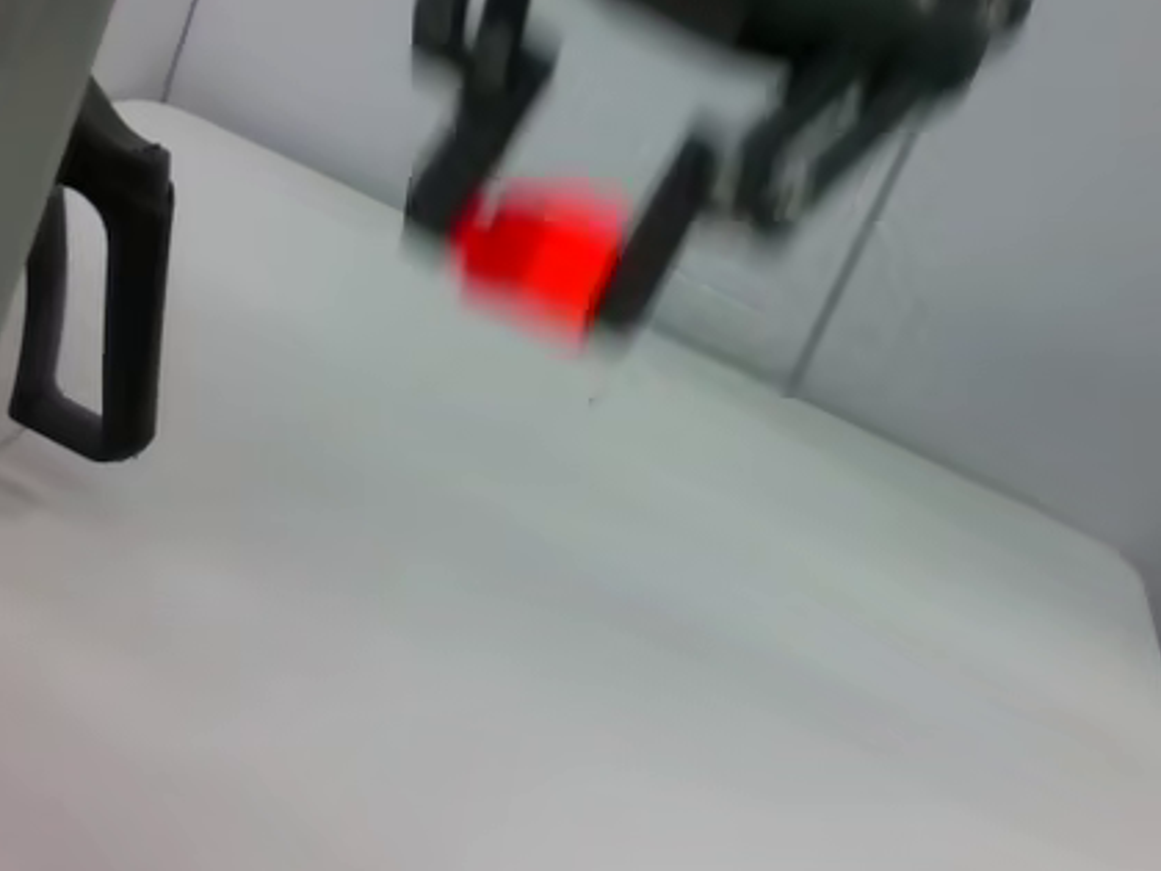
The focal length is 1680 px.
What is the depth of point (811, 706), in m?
0.560
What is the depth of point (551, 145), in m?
0.897
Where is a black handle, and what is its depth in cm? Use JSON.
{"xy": [111, 167], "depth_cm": 44.7}
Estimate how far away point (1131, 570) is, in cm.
84.1
